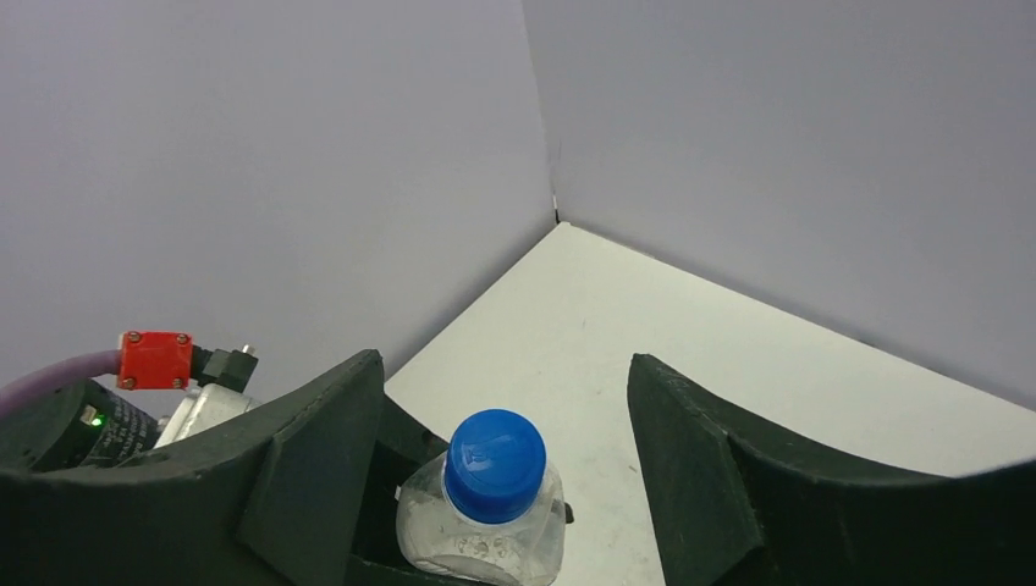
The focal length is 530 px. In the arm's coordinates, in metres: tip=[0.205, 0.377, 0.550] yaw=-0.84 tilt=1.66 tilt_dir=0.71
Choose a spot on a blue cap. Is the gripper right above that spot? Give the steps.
Blue cap: at (497, 452)
Spot straight below the gripper: (549, 509)
Offset right in the image ~ -0.006 m
Offset up in the image ~ -0.015 m, after correcting for the viewing angle (in raw pixels, the point is above the landing spot)
Image right, in the arm's axes = (cos(yaw), sin(yaw)) = (cos(-0.84), sin(-0.84)) = (0.667, -0.745)
Image up, in the arm's axes = (-sin(yaw), cos(yaw)) = (0.745, 0.667)
Move = offset right * image right + offset up * image up = -0.006 * (0.667, -0.745) + (-0.015) * (0.745, 0.667) = (-0.015, -0.006) m
New position = tip + move = (0.205, 0.377) + (-0.015, -0.006) = (0.190, 0.371) m
Distance to move = sqrt((-0.015)**2 + (-0.006)**2) = 0.016 m
Lined up (within 0.02 m)? 0.016 < 0.02, so yes
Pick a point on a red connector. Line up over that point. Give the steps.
Red connector: at (156, 350)
Spot straight below the gripper: (549, 509)
Offset right in the image ~ -0.107 m
Offset up in the image ~ 0.009 m
Image right, in the arm's axes = (cos(yaw), sin(yaw)) = (cos(-0.84), sin(-0.84)) = (0.667, -0.745)
Image up, in the arm's axes = (-sin(yaw), cos(yaw)) = (0.745, 0.667)
Move = offset right * image right + offset up * image up = -0.107 * (0.667, -0.745) + 0.009 * (0.745, 0.667) = (-0.065, 0.086) m
New position = tip + move = (0.205, 0.377) + (-0.065, 0.086) = (0.140, 0.463) m
Distance to move = sqrt((-0.065)**2 + 0.086**2) = 0.108 m
Lined up already (within 0.02 m)? 0.108 >= 0.02, so no
